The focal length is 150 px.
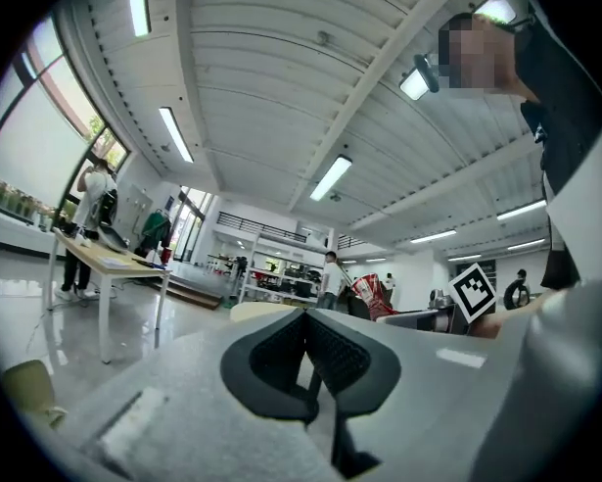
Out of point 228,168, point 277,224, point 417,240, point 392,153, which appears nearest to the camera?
point 392,153

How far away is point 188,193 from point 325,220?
490.3cm

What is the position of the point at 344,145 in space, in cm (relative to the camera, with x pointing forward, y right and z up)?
(177.9, 59.9, 132.3)

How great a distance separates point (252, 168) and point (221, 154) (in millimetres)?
656

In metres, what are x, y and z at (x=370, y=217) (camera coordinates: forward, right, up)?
(3.430, 1.723, 0.564)

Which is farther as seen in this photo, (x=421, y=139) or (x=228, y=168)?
(x=228, y=168)

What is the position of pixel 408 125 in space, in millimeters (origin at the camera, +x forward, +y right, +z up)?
(1206, 1261, 1332)

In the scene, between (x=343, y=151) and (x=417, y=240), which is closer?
(x=343, y=151)

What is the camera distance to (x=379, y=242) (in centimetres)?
455.4

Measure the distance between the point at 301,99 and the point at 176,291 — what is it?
12.679ft

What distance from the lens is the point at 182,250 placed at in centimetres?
474.6

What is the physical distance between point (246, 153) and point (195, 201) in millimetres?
3724

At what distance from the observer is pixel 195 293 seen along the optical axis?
2.693 meters

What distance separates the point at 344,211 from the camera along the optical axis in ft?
11.851

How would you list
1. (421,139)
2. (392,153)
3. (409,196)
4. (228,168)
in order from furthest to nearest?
(228,168), (409,196), (392,153), (421,139)

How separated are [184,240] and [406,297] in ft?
27.731

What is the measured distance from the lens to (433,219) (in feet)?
9.214

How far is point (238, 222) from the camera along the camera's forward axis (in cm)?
512.9

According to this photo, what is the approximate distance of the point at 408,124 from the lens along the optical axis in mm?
1194

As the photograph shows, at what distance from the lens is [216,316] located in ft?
7.288

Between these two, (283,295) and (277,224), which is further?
(277,224)

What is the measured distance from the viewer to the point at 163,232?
130.45 inches

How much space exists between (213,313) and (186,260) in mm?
3894
